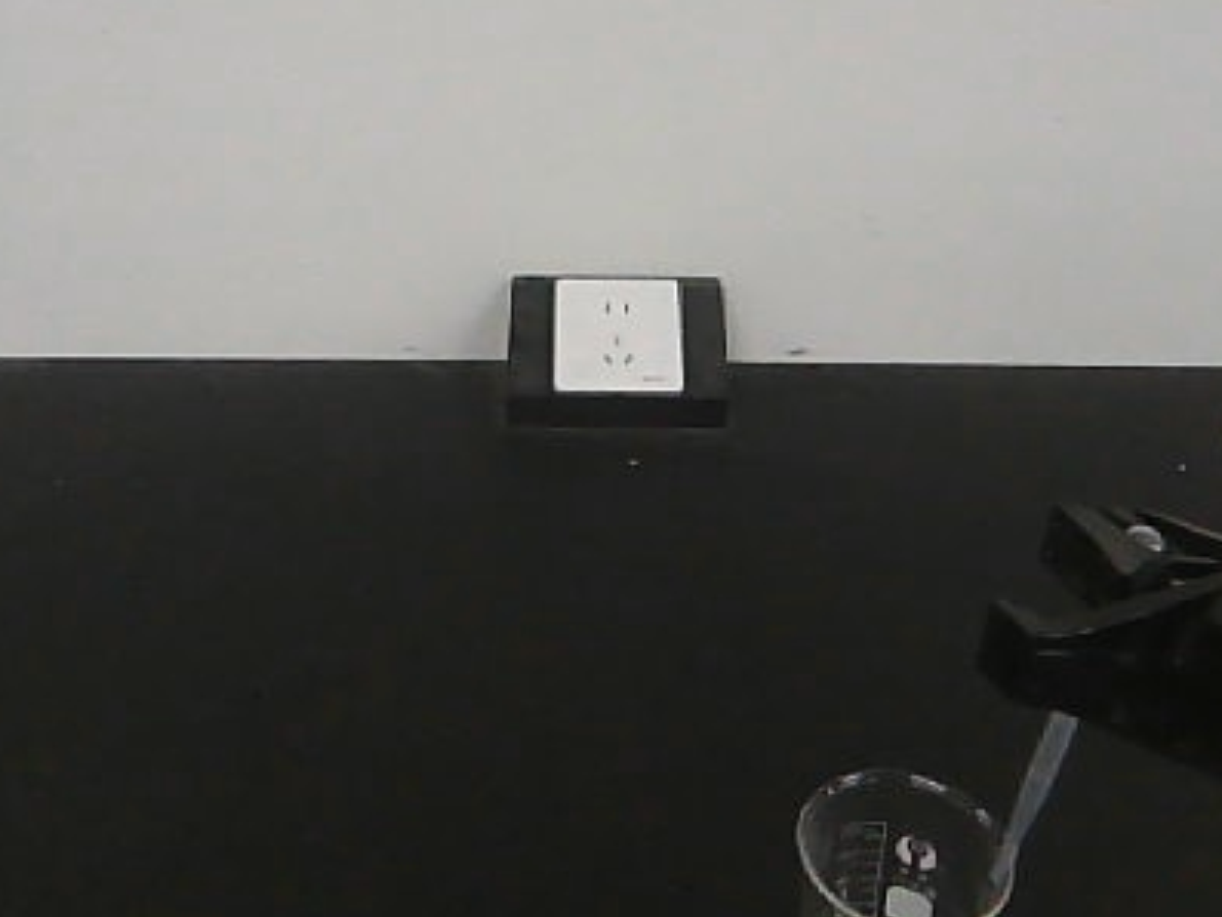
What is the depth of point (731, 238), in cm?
104.2
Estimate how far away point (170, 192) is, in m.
1.026
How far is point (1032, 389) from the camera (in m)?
1.047
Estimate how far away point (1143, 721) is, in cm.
42.0
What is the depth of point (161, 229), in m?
1.040
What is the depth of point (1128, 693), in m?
0.417
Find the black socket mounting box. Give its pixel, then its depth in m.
(706, 401), 0.992 m
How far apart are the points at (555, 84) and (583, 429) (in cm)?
22.8
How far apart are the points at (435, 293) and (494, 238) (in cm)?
6.0
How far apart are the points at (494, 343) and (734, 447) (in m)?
0.192
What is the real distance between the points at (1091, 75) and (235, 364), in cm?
61.7
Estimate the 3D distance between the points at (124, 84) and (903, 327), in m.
0.556
